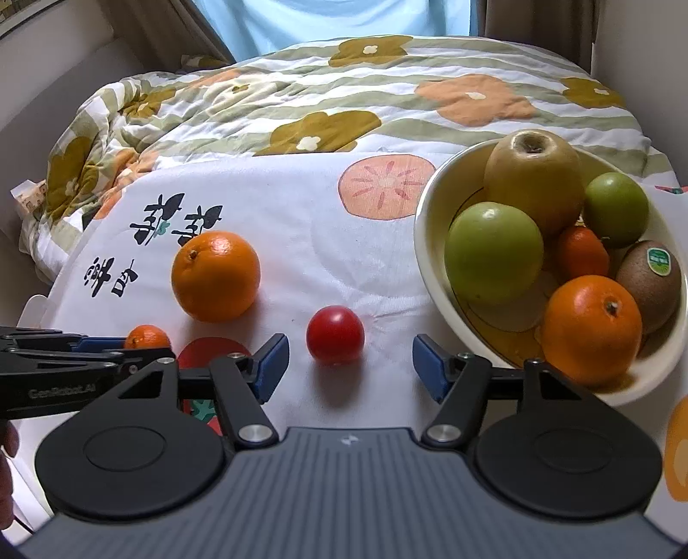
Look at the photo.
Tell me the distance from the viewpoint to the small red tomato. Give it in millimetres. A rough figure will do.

163 millimeters

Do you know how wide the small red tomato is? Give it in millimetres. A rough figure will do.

31 millimeters

